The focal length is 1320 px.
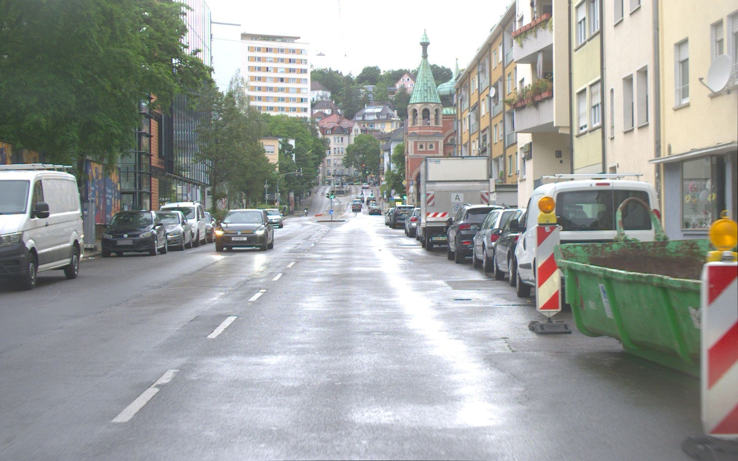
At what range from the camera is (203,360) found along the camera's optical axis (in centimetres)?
1223

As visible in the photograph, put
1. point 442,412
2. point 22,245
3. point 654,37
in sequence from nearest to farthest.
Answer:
point 442,412
point 22,245
point 654,37

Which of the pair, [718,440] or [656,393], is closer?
[718,440]

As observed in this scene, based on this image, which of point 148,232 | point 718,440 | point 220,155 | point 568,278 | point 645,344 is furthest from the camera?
point 220,155

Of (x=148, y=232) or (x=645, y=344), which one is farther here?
(x=148, y=232)

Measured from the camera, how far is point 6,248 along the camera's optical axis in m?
23.9

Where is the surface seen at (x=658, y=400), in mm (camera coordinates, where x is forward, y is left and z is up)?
(9921, -2198, -1308)

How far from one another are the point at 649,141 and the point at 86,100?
1775 cm

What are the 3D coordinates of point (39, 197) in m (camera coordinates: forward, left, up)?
(25.01, 6.21, 0.54)

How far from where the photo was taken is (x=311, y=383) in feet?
35.3

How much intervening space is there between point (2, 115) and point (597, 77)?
18.9 m

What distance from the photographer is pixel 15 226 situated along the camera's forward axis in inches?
953

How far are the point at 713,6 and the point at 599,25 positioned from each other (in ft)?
44.4

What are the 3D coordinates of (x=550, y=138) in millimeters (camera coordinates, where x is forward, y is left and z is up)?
(55379, -7746, 3636)

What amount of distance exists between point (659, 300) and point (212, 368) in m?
3.95

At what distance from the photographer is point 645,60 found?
114 feet

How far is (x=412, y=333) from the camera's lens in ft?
49.6

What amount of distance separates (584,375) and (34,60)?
33.3m

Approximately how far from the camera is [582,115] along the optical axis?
148 feet

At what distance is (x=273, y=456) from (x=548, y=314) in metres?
8.75

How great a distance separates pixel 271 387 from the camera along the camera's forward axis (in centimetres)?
1057

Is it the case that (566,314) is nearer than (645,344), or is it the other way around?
(645,344)

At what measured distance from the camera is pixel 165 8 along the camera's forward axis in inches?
2101
